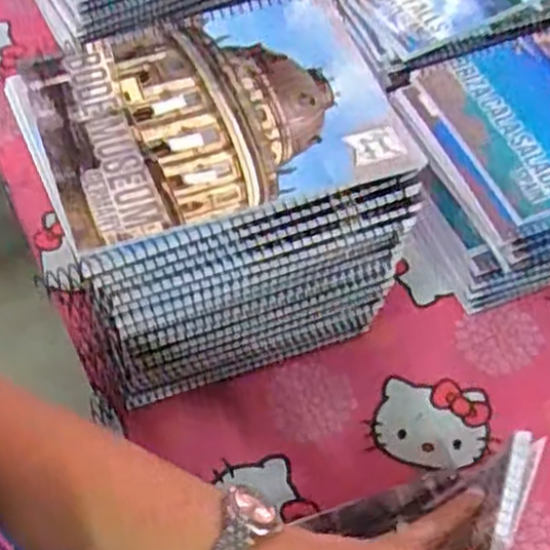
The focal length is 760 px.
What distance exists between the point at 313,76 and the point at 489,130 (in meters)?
0.171

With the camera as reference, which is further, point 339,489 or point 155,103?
point 339,489

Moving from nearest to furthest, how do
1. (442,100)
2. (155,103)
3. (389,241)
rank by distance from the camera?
(155,103), (389,241), (442,100)

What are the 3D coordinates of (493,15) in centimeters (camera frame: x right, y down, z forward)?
(16.5, -20.0, 64.6)

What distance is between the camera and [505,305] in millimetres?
640

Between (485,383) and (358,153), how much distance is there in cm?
24.4

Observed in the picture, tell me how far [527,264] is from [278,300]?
0.204m

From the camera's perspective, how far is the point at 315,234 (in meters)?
0.465

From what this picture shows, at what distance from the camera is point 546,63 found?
62.3 centimetres

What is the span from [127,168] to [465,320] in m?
0.324

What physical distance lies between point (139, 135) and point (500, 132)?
0.278 m

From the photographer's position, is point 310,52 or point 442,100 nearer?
point 310,52

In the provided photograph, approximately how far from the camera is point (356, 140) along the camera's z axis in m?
0.448

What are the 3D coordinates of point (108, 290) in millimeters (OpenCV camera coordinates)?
(-93, 9, 414)

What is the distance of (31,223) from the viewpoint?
2.063 ft

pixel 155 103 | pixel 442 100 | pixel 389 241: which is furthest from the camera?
pixel 442 100

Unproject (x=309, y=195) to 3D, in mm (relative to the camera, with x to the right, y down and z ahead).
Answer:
(17, -43, 433)

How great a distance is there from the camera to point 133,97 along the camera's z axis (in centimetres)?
44.9

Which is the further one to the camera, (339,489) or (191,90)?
(339,489)

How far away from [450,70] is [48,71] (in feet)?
1.013

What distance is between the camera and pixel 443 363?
1.985 feet

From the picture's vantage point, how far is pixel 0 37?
731 millimetres

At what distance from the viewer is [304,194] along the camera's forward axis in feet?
1.415
